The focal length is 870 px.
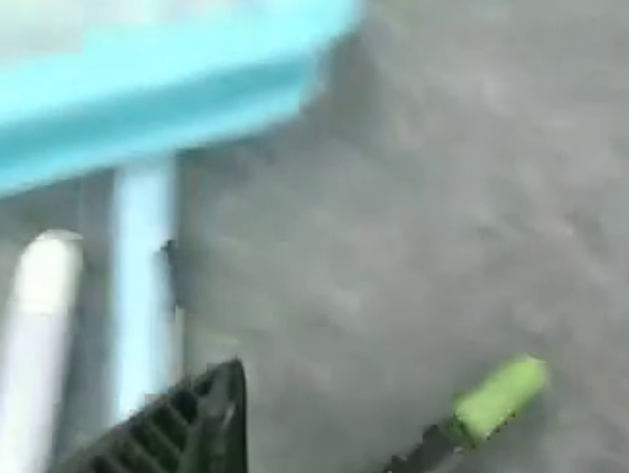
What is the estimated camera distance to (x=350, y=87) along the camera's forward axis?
22.3 centimetres

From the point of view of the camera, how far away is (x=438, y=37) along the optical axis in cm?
23.7

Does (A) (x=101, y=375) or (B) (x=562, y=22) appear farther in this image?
(B) (x=562, y=22)

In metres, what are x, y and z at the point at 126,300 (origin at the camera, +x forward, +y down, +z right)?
(0.188, 0.014, -0.041)

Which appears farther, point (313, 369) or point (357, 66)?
point (357, 66)

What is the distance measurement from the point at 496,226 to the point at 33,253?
0.113 meters

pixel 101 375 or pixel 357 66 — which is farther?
pixel 357 66

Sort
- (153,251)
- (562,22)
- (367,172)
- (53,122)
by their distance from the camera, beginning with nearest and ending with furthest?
(53,122), (153,251), (367,172), (562,22)

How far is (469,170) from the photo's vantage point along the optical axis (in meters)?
0.226

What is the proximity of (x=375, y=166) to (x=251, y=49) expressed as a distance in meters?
0.050

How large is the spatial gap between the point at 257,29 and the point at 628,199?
116 millimetres

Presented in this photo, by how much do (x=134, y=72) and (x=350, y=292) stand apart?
0.071 meters

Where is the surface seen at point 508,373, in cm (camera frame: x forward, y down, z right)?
(20.7, 3.3, 4.6)

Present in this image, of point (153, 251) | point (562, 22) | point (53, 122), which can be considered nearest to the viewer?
point (53, 122)

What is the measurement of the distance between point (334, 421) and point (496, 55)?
113mm

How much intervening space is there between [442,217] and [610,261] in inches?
1.92

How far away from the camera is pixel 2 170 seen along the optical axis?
0.574 ft

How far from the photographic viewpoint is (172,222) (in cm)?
19.7

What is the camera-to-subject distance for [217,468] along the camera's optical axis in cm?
11.5

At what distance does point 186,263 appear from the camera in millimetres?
195

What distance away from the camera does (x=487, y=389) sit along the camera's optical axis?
7.95 inches

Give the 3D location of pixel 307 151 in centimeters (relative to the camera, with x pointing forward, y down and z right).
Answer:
(21.3, -2.1, -0.2)

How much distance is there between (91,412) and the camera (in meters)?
0.179
